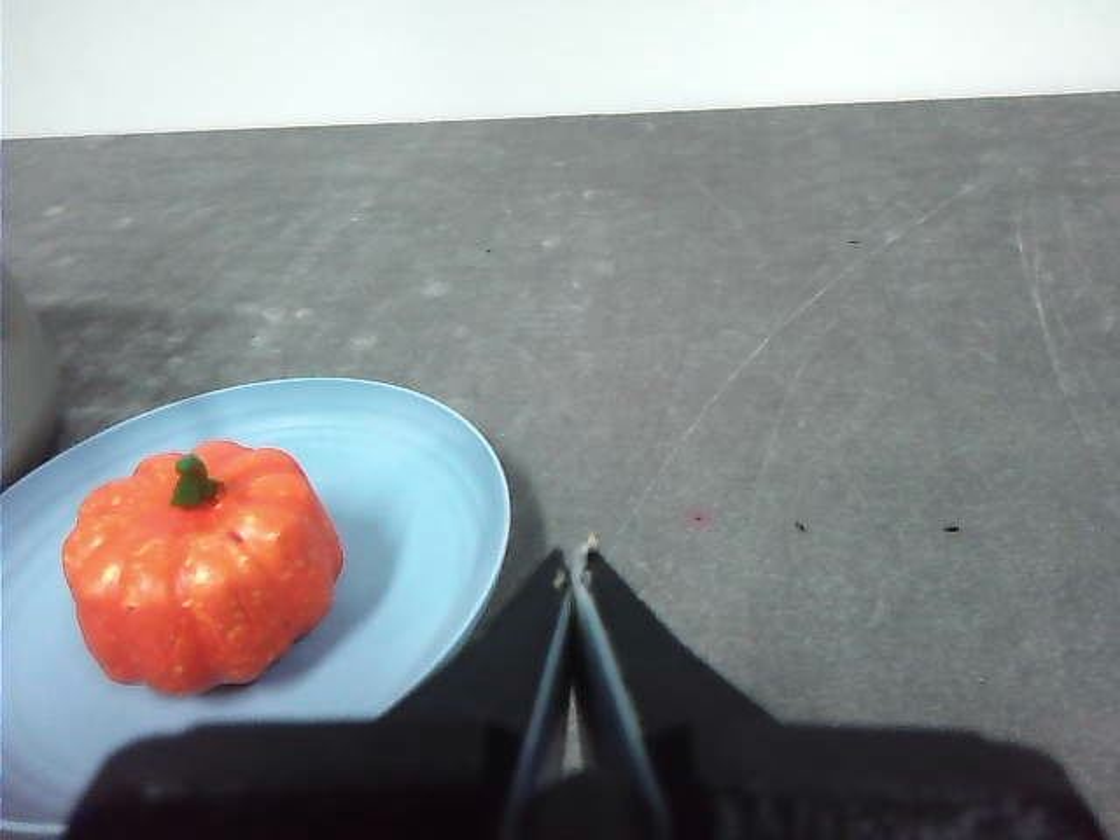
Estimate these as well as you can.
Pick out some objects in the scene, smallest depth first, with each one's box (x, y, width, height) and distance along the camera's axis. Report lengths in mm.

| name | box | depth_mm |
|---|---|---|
| orange pumpkin | [63, 441, 280, 252] | 222 |
| light blue plate | [0, 380, 509, 453] | 313 |

